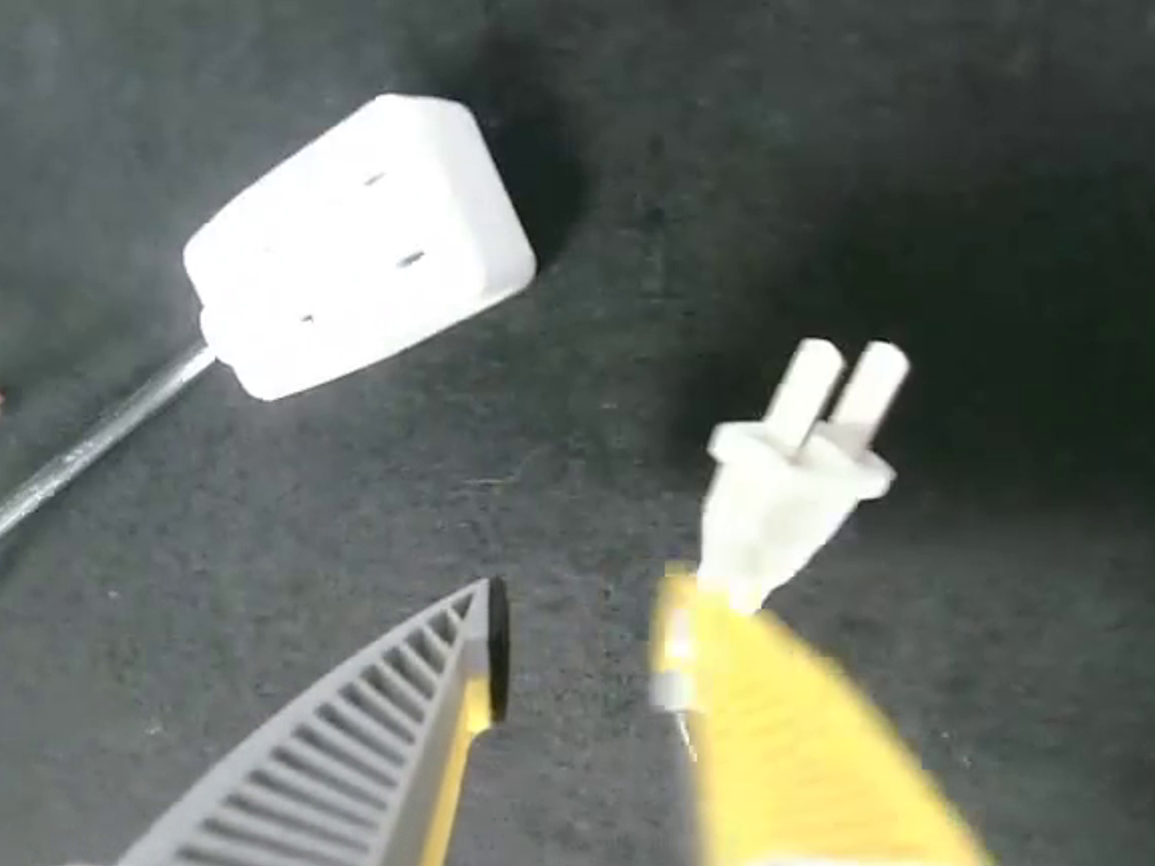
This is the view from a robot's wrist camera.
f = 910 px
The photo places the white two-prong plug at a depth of 12.9 cm.
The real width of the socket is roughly 3.3 cm.
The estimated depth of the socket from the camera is 13.9 cm.
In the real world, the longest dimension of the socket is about 5.7 cm.
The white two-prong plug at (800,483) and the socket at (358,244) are 7.5 cm apart.
